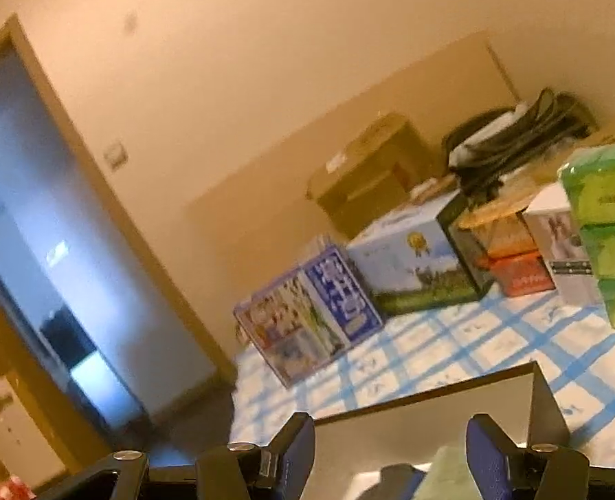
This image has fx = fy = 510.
**Question:** How far is the spot at (x=172, y=264) located from the spot at (x=489, y=247), in m?
**Answer:** Approximately 1.41 meters.

**Question:** What's the depth of the spot at (x=117, y=18) in this frame, in m?
**Answer:** Approximately 1.83 meters.

**Question:** Camera distance of the spot at (x=203, y=494), in m?
**Answer:** Approximately 0.08 meters.

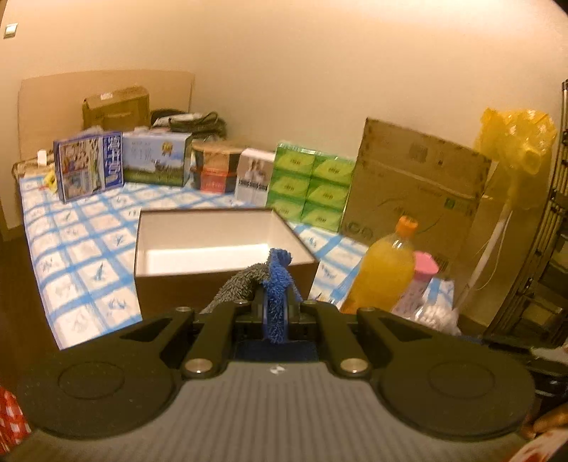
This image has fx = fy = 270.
**Question:** How far is the spot at (x=373, y=47) located from the spot at (x=263, y=86), in m?
**Answer:** Approximately 0.72 meters.

**Question:** What's the depth of the spot at (x=447, y=29) in this frame, in m?
**Answer:** Approximately 0.81 meters.

**Question:** Camera distance of the spot at (x=263, y=86), in m?
**Answer:** Approximately 1.49 meters.

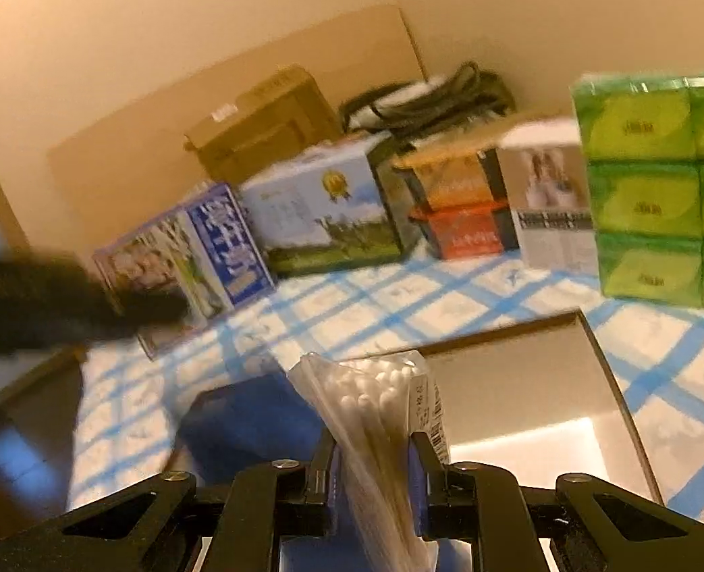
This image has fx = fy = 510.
**Question:** How far is the spot at (x=212, y=138) located from the spot at (x=313, y=373), in m?
**Answer:** Approximately 1.39 meters.

**Question:** What's the depth of the spot at (x=9, y=510) in this frame, in m?
**Answer:** Approximately 1.55 meters.

**Question:** Camera distance of the spot at (x=254, y=13), in m?
**Answer:** Approximately 1.55 meters.

